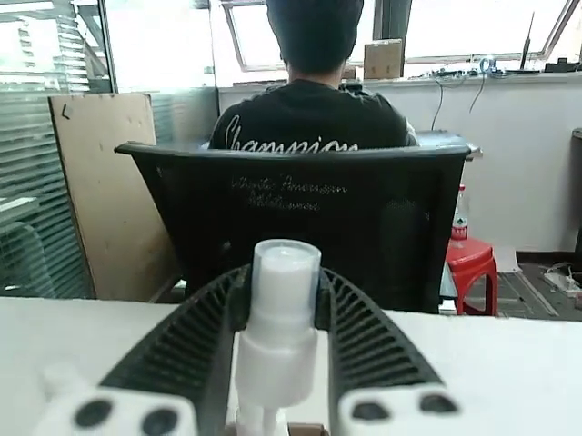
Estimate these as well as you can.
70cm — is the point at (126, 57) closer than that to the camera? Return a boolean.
false

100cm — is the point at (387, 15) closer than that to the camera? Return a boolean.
false

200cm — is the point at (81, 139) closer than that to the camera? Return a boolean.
true

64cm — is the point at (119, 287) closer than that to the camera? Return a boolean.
false

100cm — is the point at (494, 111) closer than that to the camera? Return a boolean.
false

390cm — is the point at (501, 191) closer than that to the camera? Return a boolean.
true

